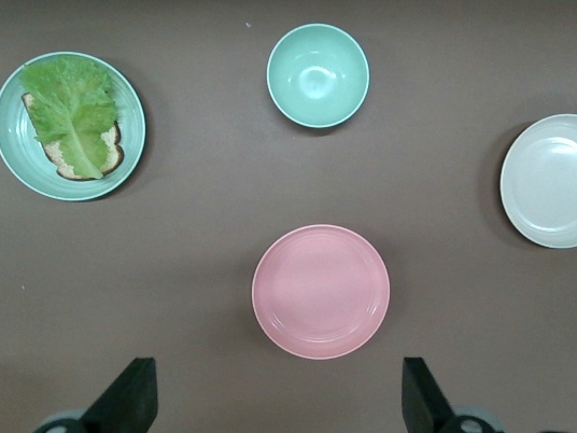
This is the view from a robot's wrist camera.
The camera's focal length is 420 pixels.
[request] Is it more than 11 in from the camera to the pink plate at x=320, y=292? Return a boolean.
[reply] True
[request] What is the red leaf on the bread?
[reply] The leaf on the bread is green, not red, and it looks like lettuce.
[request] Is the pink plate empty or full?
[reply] Empty
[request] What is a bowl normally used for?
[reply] It is normally used for holding food such as soup or cereal.
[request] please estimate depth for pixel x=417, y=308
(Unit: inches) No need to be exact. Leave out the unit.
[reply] 25
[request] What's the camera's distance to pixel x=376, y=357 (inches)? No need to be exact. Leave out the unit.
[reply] 25
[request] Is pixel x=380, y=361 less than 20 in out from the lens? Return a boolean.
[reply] False
